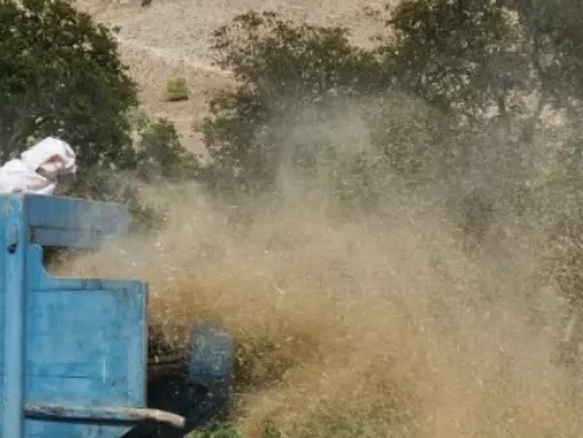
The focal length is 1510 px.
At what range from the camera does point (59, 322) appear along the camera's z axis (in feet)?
20.8

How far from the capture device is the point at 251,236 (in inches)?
309

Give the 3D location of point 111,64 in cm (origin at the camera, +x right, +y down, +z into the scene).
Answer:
(-265, -228, 2212)

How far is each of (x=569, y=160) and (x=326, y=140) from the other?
2.38 metres

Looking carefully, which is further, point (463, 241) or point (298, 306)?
point (463, 241)

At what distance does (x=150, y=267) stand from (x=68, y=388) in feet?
3.26

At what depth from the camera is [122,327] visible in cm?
626

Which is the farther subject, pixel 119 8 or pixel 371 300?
pixel 119 8

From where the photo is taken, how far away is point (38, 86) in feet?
66.4

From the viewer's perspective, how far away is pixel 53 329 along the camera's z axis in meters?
6.35

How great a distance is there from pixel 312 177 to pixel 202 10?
37.3 metres

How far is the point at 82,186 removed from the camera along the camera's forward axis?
17.4 metres

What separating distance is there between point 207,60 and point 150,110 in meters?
5.84

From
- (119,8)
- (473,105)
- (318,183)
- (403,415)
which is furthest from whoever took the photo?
(119,8)

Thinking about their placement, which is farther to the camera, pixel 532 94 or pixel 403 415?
pixel 532 94

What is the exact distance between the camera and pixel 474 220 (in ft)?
34.0

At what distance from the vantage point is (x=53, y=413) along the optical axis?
6325mm

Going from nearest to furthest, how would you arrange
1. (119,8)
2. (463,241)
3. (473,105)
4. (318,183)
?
(463,241) < (318,183) < (473,105) < (119,8)

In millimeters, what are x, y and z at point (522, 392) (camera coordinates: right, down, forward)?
(1116, 843, 7450)

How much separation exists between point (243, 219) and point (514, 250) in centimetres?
196

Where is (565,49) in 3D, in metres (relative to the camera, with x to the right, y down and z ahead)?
(3.05, -1.89, 17.15)

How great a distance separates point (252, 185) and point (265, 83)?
20.1 feet

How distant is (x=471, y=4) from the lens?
60.0ft
